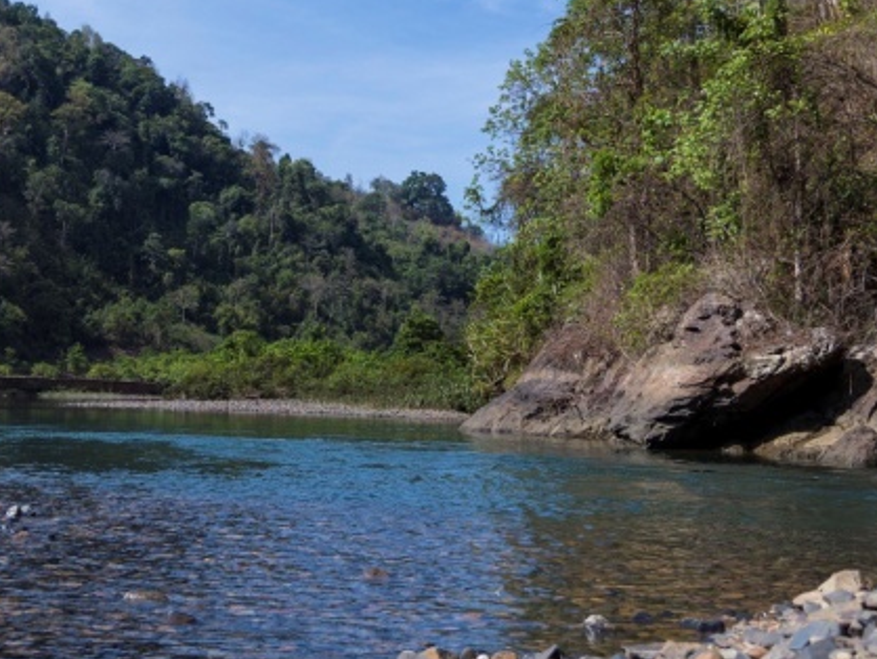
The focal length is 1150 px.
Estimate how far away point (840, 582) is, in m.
7.613
